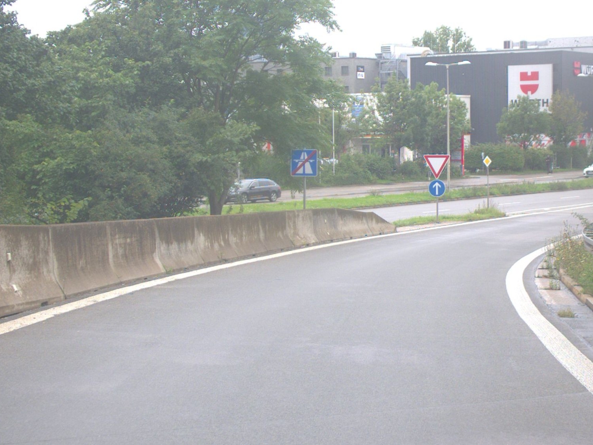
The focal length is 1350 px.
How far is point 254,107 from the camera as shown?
1633 inches

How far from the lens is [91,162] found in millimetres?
32180

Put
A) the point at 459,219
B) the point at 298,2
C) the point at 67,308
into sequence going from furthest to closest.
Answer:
the point at 459,219, the point at 298,2, the point at 67,308

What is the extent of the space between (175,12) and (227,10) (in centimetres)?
235

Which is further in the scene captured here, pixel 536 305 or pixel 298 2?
pixel 298 2

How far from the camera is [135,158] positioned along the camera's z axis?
105ft

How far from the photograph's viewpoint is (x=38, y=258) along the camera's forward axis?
16.9 metres

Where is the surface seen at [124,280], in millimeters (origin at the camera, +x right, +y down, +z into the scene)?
(-2612, 883, 20580)

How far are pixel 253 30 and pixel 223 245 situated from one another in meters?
11.5

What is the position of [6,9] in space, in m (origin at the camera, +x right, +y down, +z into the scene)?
(-4.34, -3.17, 20.25)

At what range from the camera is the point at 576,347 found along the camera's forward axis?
1363 cm

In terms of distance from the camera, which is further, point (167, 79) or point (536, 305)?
point (167, 79)

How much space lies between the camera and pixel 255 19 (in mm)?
37800

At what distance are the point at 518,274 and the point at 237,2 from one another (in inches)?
631

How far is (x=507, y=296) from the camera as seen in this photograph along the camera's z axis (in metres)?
20.2

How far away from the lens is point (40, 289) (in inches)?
663

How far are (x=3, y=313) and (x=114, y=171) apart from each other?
56.4ft

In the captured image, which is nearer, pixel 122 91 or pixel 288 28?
pixel 122 91

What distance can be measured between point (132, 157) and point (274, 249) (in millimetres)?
4003

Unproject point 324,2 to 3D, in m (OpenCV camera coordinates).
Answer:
(0.80, -6.24, 38.45)

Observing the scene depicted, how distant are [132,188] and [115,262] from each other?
456 inches

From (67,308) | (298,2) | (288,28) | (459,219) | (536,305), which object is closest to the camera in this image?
(67,308)

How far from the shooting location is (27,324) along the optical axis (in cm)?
1469
